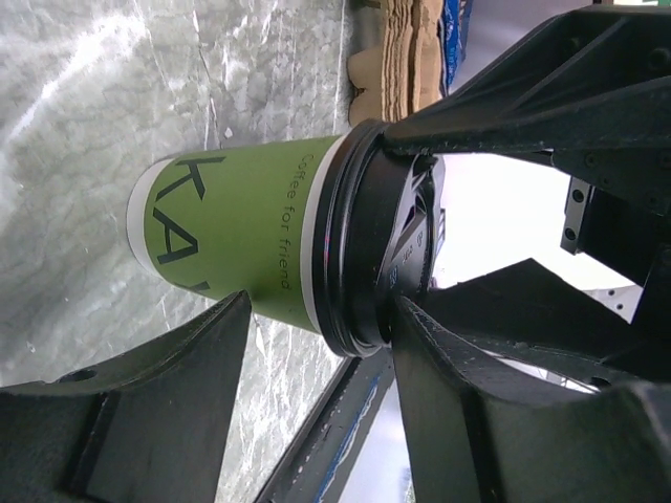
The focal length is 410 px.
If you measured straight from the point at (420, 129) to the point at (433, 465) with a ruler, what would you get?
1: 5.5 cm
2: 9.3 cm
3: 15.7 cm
2
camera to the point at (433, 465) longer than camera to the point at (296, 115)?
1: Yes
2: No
2
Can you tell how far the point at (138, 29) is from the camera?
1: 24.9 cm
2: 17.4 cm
2
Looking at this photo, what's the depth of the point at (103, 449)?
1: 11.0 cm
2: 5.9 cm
2
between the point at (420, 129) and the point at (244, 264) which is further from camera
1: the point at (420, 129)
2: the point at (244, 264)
2
